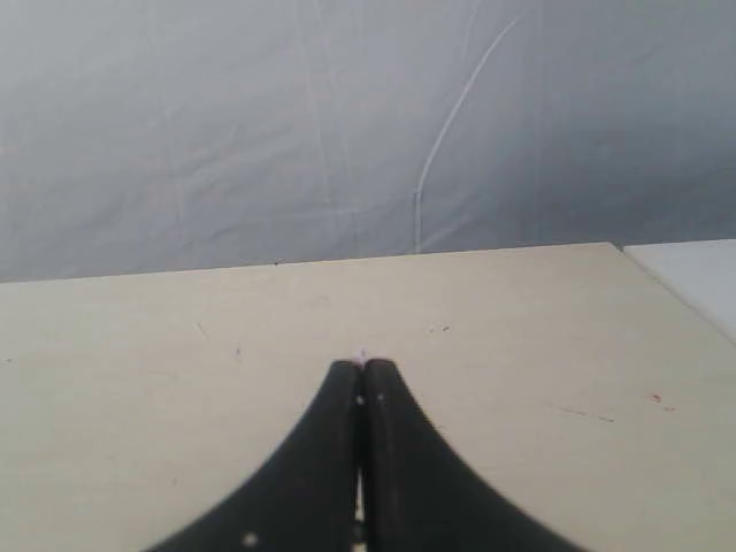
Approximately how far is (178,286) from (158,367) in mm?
156

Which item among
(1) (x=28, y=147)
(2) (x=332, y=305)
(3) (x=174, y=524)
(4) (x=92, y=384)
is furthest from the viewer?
(1) (x=28, y=147)

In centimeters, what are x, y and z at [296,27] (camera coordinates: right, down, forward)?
(-9.2, -29.4, 74.3)

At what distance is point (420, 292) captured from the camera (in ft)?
2.039

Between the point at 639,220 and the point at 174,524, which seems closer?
the point at 174,524

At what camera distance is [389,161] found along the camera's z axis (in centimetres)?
81.4

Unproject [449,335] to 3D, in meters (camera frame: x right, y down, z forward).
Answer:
(0.079, 0.079, 0.541)

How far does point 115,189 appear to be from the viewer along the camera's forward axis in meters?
0.808

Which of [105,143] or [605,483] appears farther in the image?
[105,143]

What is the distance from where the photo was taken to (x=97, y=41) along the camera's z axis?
2.425ft

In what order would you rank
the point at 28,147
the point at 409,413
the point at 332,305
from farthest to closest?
the point at 28,147
the point at 332,305
the point at 409,413

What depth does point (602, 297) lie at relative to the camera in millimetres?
603

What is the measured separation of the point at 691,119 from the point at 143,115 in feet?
2.507

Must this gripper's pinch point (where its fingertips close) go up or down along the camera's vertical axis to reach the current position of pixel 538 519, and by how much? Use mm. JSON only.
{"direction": "down", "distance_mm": 132}

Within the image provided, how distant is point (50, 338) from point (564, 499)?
47.7cm

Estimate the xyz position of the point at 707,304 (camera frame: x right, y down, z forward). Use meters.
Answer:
(0.346, 0.052, 0.581)

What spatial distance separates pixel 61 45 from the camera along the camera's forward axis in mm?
739

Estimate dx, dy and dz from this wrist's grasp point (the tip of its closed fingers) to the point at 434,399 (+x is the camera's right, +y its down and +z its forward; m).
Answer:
(0.055, 0.086, 0.336)

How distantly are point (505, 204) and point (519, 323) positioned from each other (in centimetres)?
32.5

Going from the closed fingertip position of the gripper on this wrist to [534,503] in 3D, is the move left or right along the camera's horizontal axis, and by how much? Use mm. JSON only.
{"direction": "right", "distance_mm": 107}

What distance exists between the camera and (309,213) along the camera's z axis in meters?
0.836

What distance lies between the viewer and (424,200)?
837 millimetres

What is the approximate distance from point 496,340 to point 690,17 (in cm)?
55.0

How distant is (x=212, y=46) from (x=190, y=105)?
0.083m

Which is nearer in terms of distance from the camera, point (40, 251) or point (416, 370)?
point (416, 370)

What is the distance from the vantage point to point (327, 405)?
9.5 centimetres

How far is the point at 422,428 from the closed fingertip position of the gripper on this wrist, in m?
0.033
